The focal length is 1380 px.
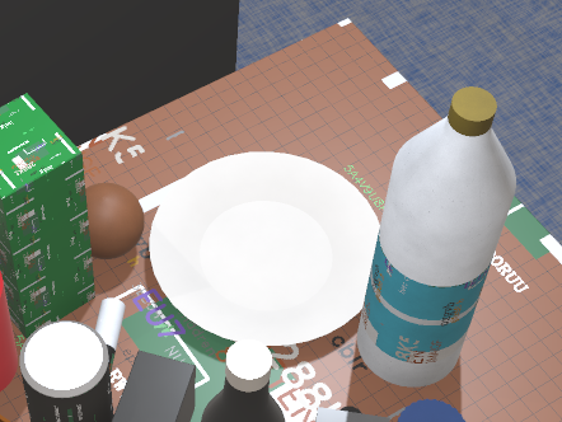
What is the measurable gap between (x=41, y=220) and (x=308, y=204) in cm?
29.1

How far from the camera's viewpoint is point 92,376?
100.0cm

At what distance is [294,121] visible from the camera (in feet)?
4.307

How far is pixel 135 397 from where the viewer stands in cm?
104.7

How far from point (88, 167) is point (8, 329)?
0.773ft

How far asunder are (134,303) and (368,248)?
0.210m

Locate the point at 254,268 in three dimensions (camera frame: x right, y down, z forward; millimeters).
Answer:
(-23, 51, 1207)

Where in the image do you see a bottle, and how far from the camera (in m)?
(435,243), 0.984 m

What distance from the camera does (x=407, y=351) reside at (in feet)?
3.630

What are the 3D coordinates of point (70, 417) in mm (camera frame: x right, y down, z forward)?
(-157, 155, 1019)

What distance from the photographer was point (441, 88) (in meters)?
2.317

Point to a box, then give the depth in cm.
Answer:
[27, 210], 102.3 cm

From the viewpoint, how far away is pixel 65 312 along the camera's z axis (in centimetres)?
116.5

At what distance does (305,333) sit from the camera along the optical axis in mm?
1155

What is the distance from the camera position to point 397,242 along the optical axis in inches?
39.81
